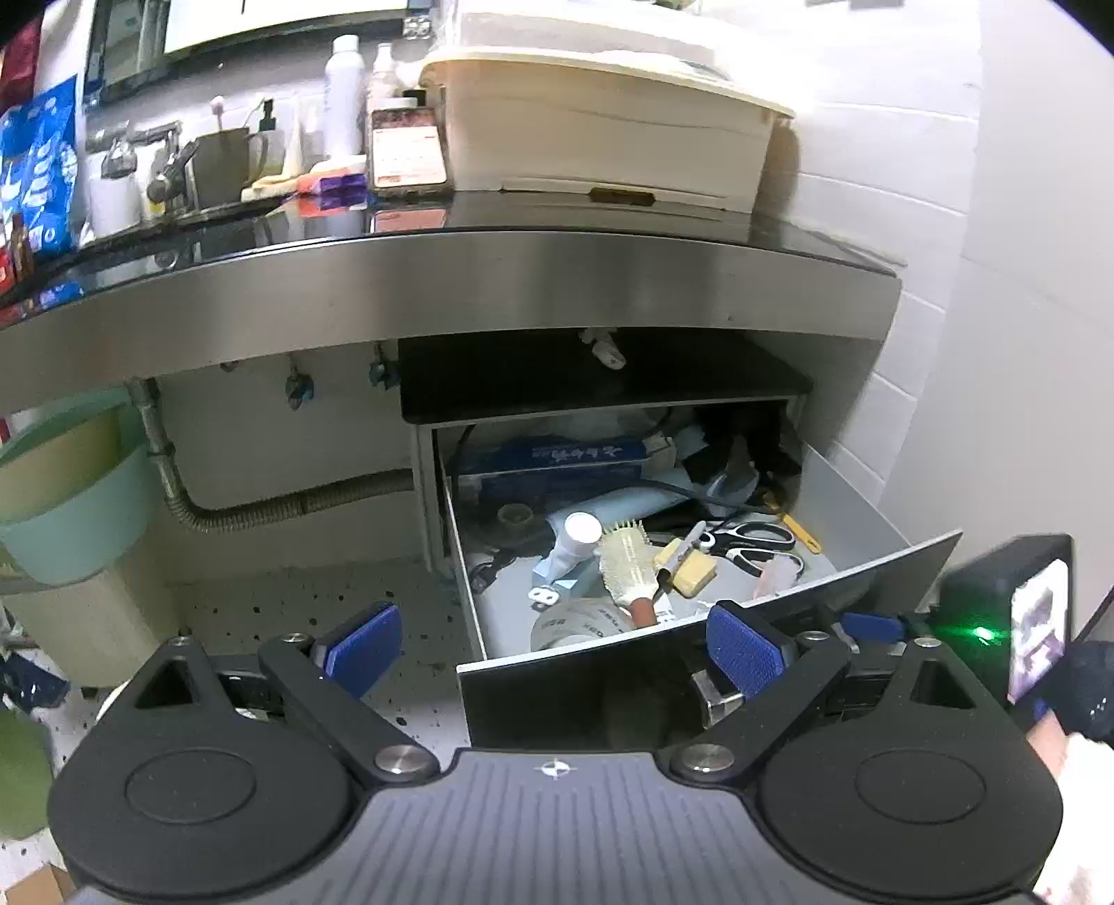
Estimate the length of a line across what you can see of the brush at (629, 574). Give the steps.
Real size ≈ 4.8 cm
Endpoints: (603, 578), (655, 571)
Size in pixels = √((655 − 603)² + (578 − 571)²) = 52 px
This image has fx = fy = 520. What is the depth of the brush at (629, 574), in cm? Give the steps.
Distance = focal length × real size / size in pixels = 520 × 4.8 / 52 = 48.0 cm
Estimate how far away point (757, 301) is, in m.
0.388
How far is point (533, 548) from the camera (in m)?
0.510
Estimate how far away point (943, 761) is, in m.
0.051
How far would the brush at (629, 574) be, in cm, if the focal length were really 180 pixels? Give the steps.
Distance = focal length × real size / size in pixels = 180 × 4.8 / 52 = 16.6 cm
